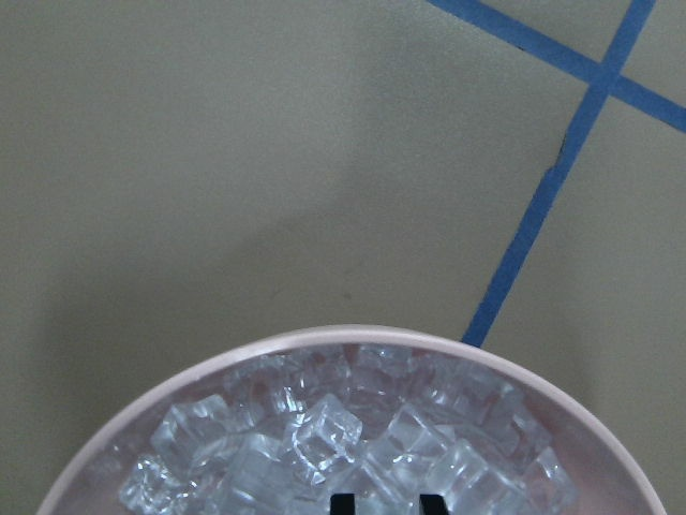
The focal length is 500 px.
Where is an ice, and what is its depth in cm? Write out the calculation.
Pixel: (191, 437)
Edge pixels: (157, 452), (229, 418)
Size in the image = sqrt((229 - 157)**2 + (452 - 418)**2) = 80 px
Physical size ~ 2.9 cm
Distance = focal length * physical size / size in the image = 500 * 2.9 / 80 = 18.1 cm
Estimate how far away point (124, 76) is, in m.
0.22
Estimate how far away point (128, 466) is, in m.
0.18
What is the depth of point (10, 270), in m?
0.23
